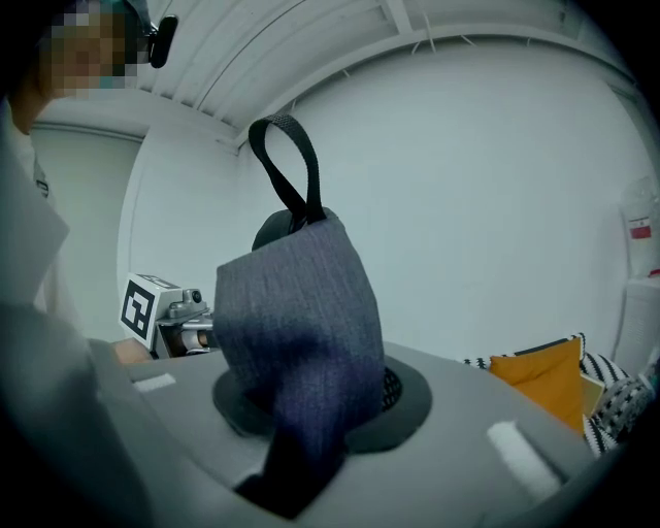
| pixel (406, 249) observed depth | 78.5cm |
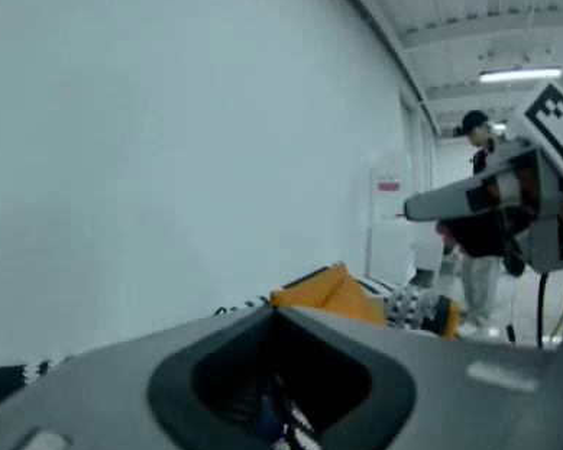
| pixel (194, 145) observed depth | 68.3cm |
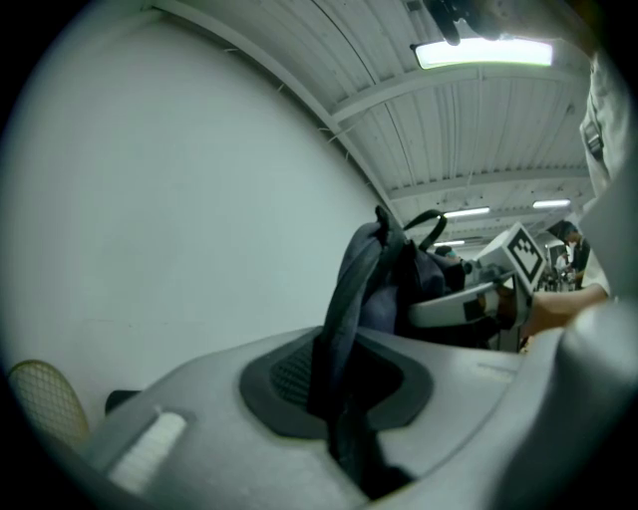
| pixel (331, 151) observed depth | 164.7cm |
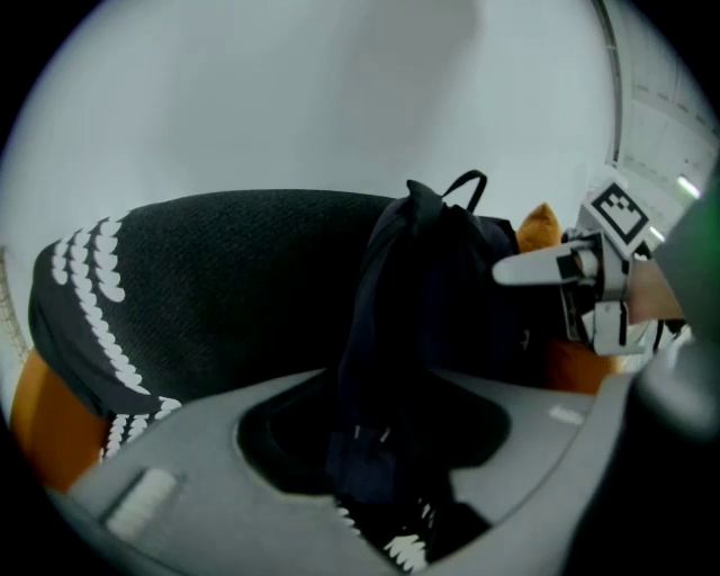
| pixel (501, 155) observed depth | 27.9cm |
